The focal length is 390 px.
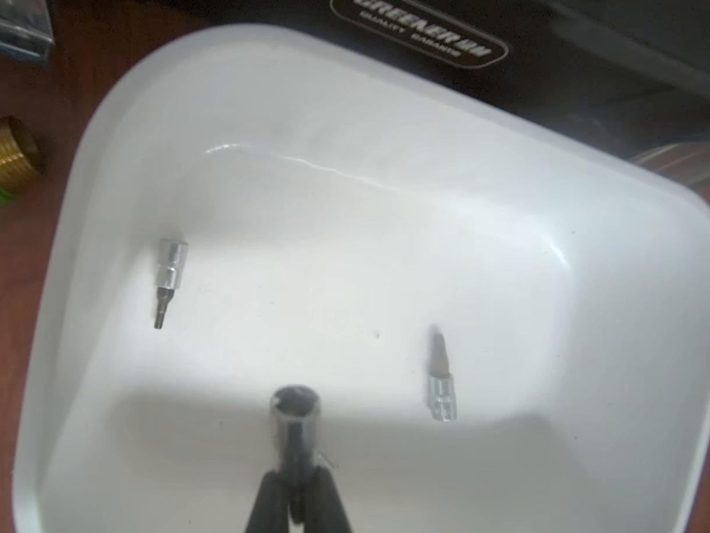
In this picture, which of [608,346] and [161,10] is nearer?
[161,10]

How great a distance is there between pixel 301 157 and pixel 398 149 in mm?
41

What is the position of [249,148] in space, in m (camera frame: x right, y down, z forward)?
(-0.045, -0.046, 0.159)

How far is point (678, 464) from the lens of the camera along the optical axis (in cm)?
18.9

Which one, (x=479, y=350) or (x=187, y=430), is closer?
(x=187, y=430)

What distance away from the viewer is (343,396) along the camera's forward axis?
190mm

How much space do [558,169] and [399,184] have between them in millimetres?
63

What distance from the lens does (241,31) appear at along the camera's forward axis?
0.099m

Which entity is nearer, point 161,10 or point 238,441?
point 161,10

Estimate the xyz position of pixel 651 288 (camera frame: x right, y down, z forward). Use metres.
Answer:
(0.135, 0.009, 0.204)

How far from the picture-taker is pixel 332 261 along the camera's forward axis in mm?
182

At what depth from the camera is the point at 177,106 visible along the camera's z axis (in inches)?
4.49

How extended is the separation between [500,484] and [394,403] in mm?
68

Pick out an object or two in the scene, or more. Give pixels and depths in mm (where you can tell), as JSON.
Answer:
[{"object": "white storage box", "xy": [86, 189], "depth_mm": 91}, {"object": "brass thread", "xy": [6, 155]}]

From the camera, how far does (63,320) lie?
93 millimetres

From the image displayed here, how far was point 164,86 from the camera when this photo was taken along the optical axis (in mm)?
99

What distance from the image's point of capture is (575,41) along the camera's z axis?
0.367ft

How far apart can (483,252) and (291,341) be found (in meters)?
0.107
